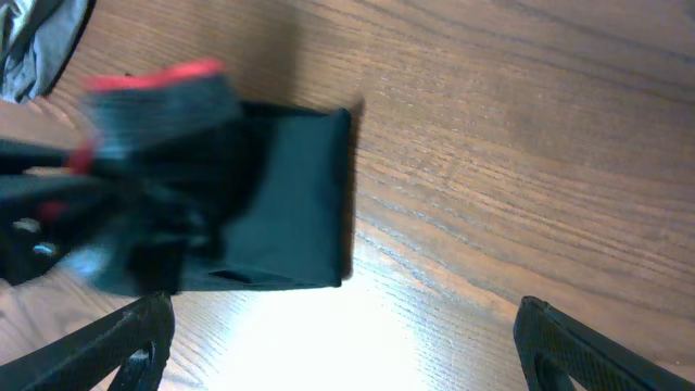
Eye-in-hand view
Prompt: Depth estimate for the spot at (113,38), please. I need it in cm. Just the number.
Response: 40.3

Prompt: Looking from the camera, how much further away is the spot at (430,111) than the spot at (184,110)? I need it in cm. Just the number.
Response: 4.2

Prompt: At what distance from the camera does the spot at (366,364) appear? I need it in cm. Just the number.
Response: 29.7

